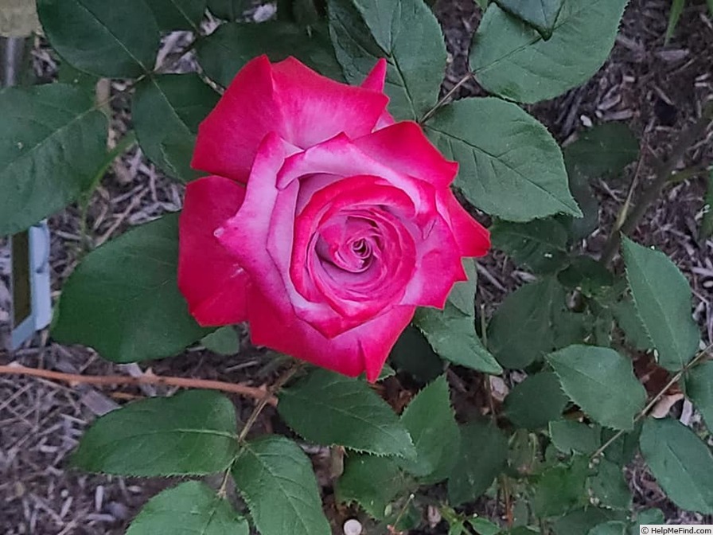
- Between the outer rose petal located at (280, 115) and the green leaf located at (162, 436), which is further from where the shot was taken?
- Farther: the green leaf
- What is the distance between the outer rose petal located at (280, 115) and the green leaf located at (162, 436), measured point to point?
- Close to 5.5 in.
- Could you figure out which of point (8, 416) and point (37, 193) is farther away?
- Looks like point (8, 416).
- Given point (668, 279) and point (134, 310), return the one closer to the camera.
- Point (134, 310) is the nearer one.
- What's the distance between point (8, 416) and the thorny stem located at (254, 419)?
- I get 11.0 in.
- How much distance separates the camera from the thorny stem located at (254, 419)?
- 20.4 in or so.
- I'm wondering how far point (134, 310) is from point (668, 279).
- It's about 9.0 in.
